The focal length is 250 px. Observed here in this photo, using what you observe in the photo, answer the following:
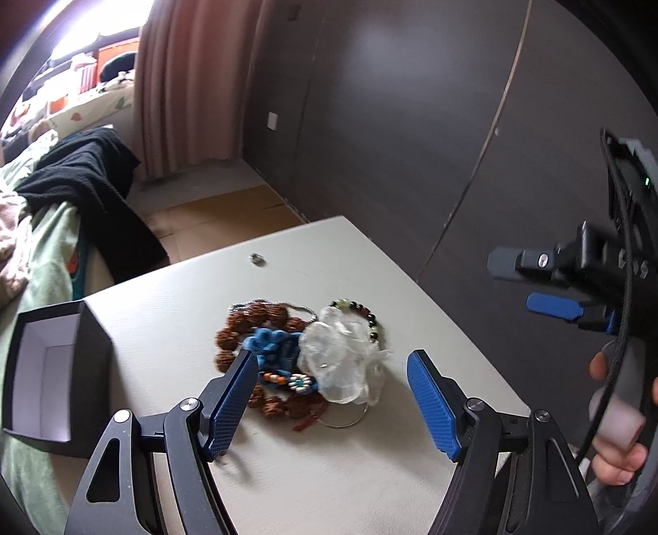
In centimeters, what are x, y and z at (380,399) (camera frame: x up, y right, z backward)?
(-9.5, 4.1, -19.3)

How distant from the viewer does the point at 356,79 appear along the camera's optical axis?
60.2 centimetres

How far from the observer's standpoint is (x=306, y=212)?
107.2 centimetres

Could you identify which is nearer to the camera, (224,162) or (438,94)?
(438,94)

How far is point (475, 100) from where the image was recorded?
0.381m

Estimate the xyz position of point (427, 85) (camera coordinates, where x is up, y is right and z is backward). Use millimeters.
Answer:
(502, 242, -451)

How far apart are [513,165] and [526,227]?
0.135 metres

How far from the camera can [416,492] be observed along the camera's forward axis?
0.139 meters

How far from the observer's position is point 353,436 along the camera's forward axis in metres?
0.169

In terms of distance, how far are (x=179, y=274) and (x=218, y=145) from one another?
1.422m

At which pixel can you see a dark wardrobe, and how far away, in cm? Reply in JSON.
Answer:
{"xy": [452, 124], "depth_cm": 45.4}

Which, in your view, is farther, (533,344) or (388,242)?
(388,242)

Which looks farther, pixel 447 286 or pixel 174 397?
pixel 447 286

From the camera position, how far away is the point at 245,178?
4.304 feet

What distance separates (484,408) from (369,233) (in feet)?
2.565

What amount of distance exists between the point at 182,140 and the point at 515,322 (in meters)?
1.699

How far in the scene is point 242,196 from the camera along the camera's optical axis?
117.1cm

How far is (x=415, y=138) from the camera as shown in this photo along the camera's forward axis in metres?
0.552
